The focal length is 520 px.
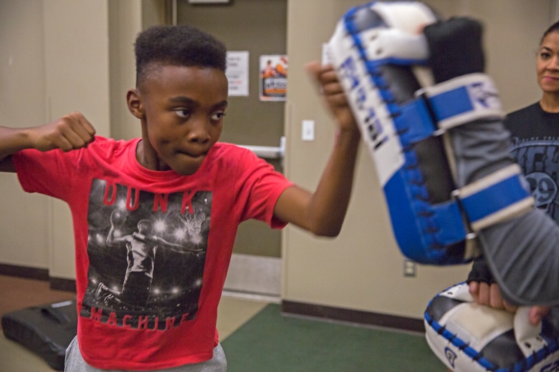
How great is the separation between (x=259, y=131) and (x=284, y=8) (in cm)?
93

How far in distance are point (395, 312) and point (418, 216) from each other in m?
2.81

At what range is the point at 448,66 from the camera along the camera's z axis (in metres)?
0.73

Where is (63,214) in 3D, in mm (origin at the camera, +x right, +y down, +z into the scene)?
(-1717, 225, 4113)

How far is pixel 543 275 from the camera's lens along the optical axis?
739 millimetres

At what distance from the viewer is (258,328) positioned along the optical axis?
3404 mm

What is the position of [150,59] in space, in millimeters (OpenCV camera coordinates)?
(-286, -283, 1151)

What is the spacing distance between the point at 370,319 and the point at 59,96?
288 cm

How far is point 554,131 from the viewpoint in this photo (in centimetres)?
156

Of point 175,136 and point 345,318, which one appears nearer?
point 175,136

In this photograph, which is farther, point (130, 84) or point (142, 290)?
point (130, 84)

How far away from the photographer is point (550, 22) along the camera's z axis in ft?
9.47

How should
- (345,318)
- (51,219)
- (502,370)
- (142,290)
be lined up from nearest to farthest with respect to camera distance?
(502,370) → (142,290) → (345,318) → (51,219)

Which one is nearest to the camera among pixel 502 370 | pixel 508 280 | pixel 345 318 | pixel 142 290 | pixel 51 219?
pixel 508 280

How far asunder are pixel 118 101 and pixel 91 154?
2886mm

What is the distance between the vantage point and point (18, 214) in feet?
14.7

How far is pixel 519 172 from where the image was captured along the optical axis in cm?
77

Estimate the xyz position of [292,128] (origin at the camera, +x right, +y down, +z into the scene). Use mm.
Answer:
(84, -388, 3484)

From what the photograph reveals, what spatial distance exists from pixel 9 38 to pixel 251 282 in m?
2.85

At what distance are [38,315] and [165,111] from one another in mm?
2508

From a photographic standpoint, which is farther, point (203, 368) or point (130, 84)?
point (130, 84)

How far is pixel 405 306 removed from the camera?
3371mm

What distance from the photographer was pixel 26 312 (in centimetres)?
314
